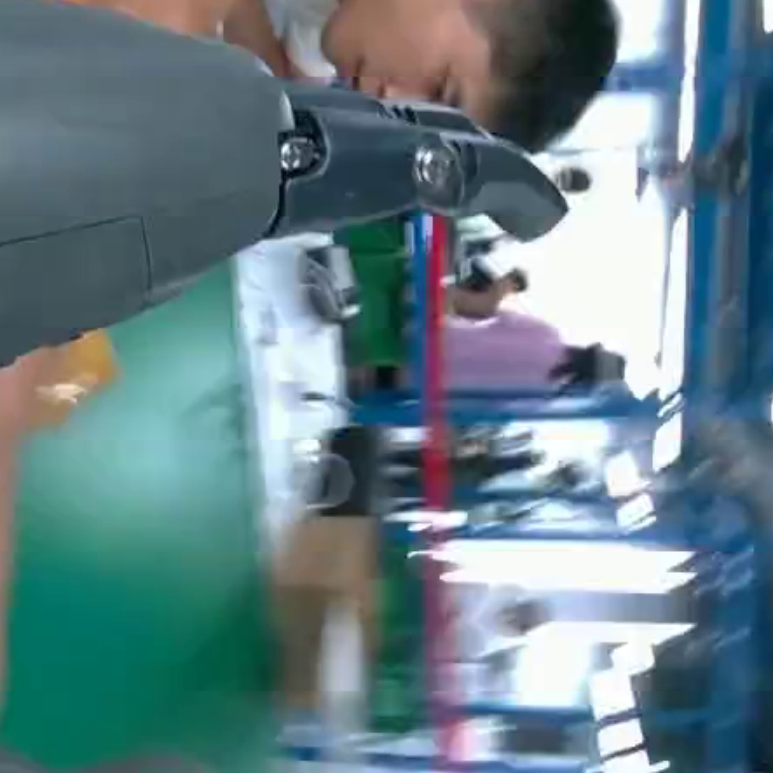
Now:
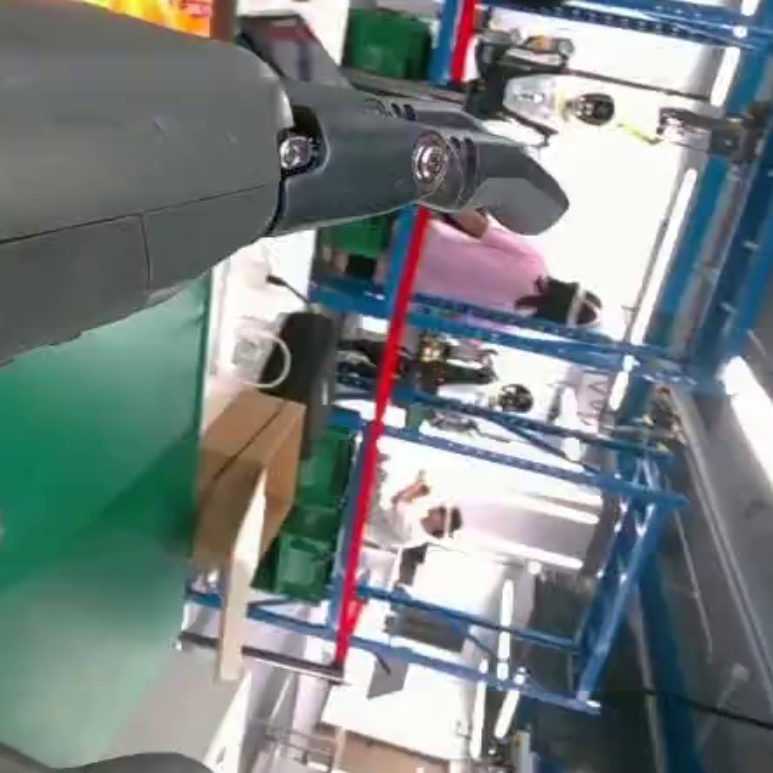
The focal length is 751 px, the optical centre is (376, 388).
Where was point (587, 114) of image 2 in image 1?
[567, 185]
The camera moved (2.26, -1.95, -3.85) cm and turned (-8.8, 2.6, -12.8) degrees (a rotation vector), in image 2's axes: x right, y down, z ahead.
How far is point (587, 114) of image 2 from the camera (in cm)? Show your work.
Same point in image 1: (567, 185)
Lens distortion: small
Without the rotation = (567, 185) rotated by (8.8, -2.6, 12.8) degrees = (595, 106)
Disparity in x = 595 - 587 = 8 px, too small to triangulate
Estimated depth ~ 353.8 cm
